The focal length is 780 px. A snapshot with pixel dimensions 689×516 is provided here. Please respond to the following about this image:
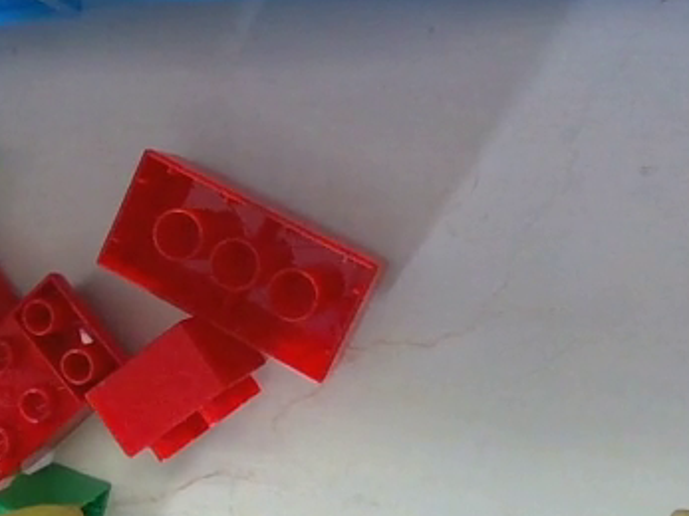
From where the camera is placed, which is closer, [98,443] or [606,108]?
[606,108]

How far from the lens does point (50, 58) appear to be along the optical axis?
8.61 inches

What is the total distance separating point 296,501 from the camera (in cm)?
21.1

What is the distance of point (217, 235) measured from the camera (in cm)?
19.0

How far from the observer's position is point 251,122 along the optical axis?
0.208 m

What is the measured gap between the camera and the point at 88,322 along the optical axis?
19.9 cm

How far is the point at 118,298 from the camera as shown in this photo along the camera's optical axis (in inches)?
8.58

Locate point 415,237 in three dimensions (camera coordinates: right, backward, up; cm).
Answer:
(1.8, -20.1, 0.5)

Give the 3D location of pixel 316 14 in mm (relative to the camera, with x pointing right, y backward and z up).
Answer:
(-7, -204, 63)

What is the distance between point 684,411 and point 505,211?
6.7 centimetres

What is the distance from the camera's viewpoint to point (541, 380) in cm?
19.6

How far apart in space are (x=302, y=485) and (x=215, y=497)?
25mm

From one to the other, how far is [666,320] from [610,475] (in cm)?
4.2

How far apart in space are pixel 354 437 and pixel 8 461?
0.091 meters

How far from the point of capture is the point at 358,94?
0.664ft

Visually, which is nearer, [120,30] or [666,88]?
[666,88]

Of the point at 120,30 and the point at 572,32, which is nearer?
the point at 572,32

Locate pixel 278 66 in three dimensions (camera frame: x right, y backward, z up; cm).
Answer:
(-1.7, -20.6, 5.0)

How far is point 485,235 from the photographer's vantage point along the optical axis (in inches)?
7.78

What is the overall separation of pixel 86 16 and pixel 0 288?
78 mm

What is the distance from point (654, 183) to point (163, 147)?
128mm
